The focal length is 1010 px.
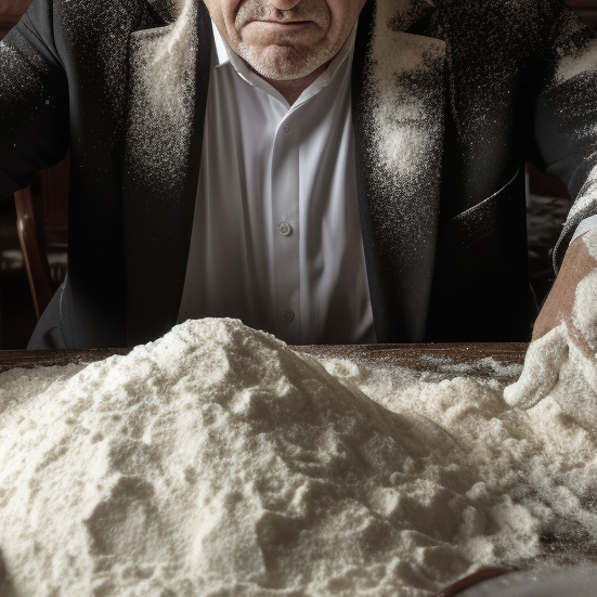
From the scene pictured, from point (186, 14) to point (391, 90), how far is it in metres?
0.37

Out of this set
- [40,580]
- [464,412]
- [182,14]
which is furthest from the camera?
[182,14]

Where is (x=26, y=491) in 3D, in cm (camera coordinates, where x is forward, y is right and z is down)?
(87, -24, 17)

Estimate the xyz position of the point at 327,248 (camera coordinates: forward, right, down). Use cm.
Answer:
(180, 5, -9)

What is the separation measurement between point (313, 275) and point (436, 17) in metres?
0.50

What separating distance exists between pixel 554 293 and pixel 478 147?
0.65 meters

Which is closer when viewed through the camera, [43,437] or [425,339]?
[43,437]

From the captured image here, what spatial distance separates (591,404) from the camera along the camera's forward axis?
1.09 m

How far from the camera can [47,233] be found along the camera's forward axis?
3.66m

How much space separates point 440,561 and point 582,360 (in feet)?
1.09

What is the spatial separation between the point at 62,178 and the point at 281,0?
2330mm

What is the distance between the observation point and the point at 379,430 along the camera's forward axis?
99cm

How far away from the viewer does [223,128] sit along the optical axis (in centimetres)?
178

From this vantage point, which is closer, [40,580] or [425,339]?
[40,580]

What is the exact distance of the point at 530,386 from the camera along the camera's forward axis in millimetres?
1088

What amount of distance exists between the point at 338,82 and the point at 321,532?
109 cm

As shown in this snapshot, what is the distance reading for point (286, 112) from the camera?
1766mm

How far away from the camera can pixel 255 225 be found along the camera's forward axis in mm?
1816

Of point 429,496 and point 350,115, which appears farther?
point 350,115

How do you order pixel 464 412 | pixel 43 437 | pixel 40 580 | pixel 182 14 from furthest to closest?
pixel 182 14 > pixel 464 412 > pixel 43 437 > pixel 40 580

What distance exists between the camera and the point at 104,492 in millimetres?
835

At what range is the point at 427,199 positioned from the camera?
171 centimetres

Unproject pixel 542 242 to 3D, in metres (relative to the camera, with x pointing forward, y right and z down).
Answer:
(3.58, 0.85, -0.20)
